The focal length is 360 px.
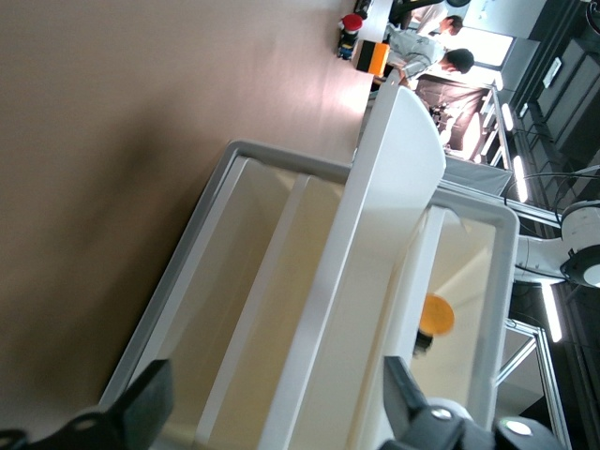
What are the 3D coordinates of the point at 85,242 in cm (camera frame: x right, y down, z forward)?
(-13.7, 0.8, 22.7)

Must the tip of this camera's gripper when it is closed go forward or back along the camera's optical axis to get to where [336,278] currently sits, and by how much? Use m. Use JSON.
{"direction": "forward", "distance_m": 0.038}

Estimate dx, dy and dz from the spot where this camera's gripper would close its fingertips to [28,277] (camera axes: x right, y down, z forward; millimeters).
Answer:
(-138, -36, 30)

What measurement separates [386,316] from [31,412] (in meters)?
0.263

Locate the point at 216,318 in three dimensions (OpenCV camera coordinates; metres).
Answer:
(-0.091, 0.094, 0.381)

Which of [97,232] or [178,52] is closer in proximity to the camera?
[97,232]

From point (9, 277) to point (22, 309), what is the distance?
24 mm

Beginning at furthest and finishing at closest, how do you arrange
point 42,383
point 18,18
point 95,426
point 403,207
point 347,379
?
point 403,207, point 347,379, point 42,383, point 18,18, point 95,426

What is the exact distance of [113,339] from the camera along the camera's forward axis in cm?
28.8

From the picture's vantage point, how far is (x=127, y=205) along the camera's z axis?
0.254m

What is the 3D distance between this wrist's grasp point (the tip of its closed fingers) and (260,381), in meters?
0.165

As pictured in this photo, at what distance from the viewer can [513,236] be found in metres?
0.323

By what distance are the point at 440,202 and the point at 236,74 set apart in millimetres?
228

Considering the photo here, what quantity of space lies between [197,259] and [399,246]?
0.627ft

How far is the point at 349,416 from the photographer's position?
0.283 m

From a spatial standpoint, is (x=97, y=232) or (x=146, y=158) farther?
(x=146, y=158)

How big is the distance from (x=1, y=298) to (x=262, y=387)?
20.2 cm

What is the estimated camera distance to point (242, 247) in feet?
1.370

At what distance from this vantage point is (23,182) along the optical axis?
0.576ft

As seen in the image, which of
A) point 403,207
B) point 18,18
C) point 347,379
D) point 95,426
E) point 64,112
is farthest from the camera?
point 403,207

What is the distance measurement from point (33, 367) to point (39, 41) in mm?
182

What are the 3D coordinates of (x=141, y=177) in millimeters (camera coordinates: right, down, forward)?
(-116, -37, 258)

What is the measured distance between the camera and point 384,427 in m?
0.270

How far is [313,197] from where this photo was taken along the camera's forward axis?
372mm

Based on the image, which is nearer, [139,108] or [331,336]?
[139,108]

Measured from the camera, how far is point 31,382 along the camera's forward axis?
22.0 centimetres

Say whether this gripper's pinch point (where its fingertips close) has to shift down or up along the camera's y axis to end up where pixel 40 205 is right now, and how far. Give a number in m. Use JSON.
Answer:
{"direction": "up", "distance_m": 0.074}
